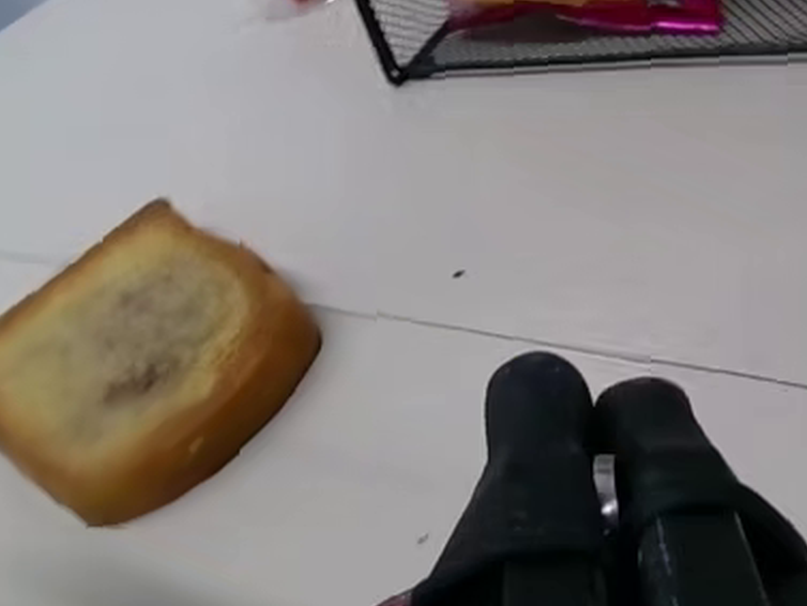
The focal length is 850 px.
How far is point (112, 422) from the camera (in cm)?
26.8
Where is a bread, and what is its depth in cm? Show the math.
Location: (140, 367)
Edges: (25, 472), (246, 251)
Apparent size = √((246 - 25)² + (472 - 251)²) = 313 px
Real size ≈ 10.4 cm
Distance = focal length × real size / apparent size = 850 × 10.4 / 313 = 28.2 cm
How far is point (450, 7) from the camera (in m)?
0.406
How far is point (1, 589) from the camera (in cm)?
25.6
